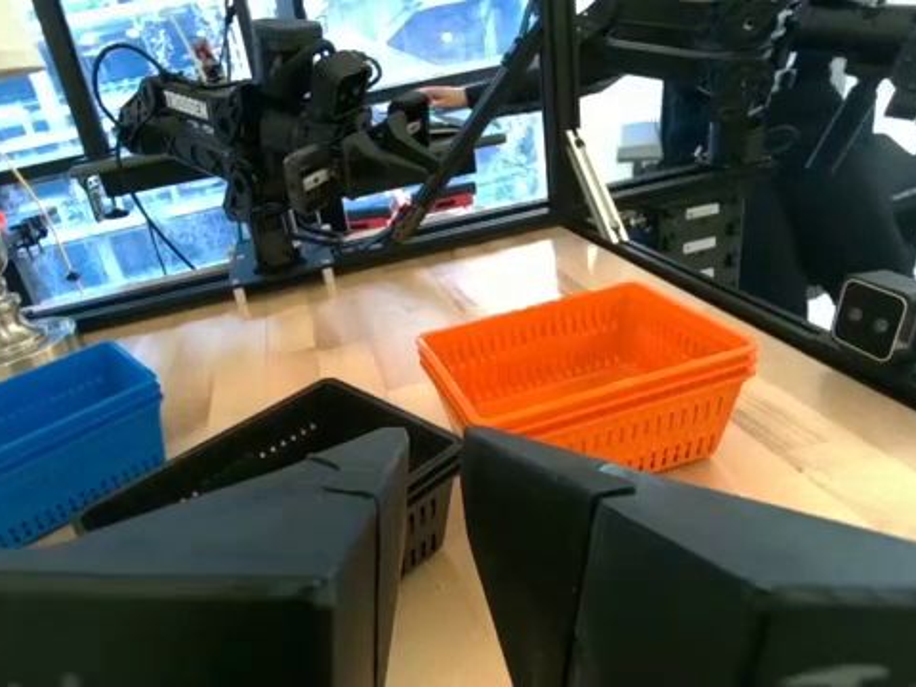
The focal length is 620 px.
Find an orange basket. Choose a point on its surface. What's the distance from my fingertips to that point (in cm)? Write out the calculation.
Where the fingertips would meet: pixel (437, 457), depth ~ 11.0 cm
Orange basket: pixel (546, 365), depth ~ 42.5 cm
Forward = object depth - fingertip depth = 42.5 - 11.0 = 31.5 cm
Right of the fingertips ~ 10.5 cm
Down from the fingertips ~ -0.8 cm
Straight-line distance = sqrt(forward**2 + right**2 + down**2) = sqrt(31.5**2 + 10.5**2 + (-0.8)**2) = 33.2 cm
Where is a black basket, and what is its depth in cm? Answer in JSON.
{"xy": [329, 413], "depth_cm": 35.3}
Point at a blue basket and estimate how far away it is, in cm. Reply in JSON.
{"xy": [12, 457], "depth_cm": 35.9}
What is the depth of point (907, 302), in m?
0.359
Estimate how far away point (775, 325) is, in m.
0.475
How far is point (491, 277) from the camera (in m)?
0.718
